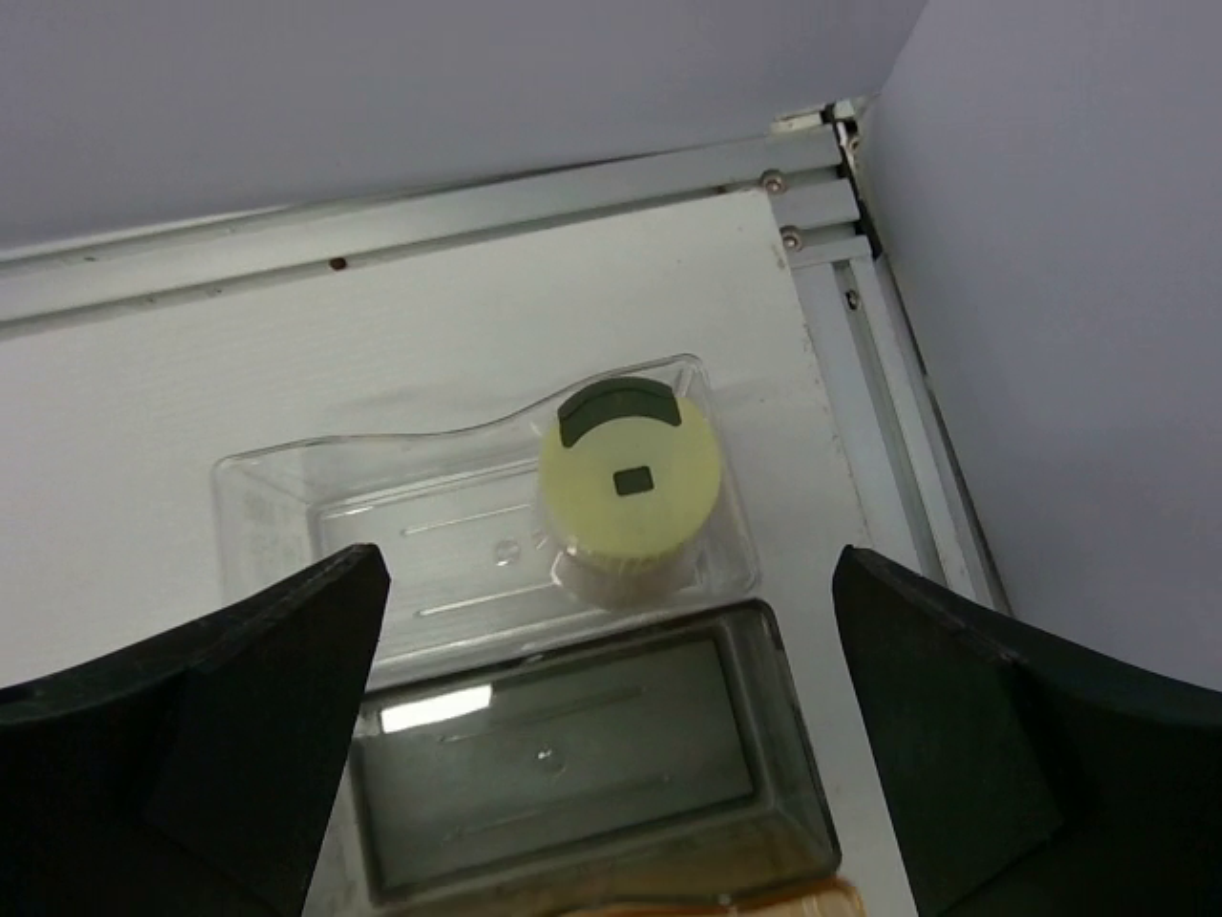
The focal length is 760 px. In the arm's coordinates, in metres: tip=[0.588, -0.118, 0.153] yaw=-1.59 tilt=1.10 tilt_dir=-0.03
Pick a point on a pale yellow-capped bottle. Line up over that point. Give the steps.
Pale yellow-capped bottle: pixel (631, 480)
Going straight down, the gripper lands at: (602, 582)
Error right in the picture ≈ 0.007 m
Error up in the picture ≈ 0.023 m
Picture right, in the arm's axes = (cos(yaw), sin(yaw)) = (cos(-1.59), sin(-1.59)) = (-0.019, -1.000)
Picture up, in the arm's axes = (-sin(yaw), cos(yaw)) = (1.000, -0.019)
Move = error right × picture right + error up × picture up = 0.007 × (-0.019, -1.000) + 0.023 × (1.000, -0.019) = (0.023, -0.007) m
New position = tip + move = (0.588, -0.118) + (0.023, -0.007) = (0.611, -0.125) m
Distance to move = √(0.023² + (-0.007)²) = 0.024 m
Lined up before the move (within 0.02 m)? 0.024 ≥ 0.02, so no
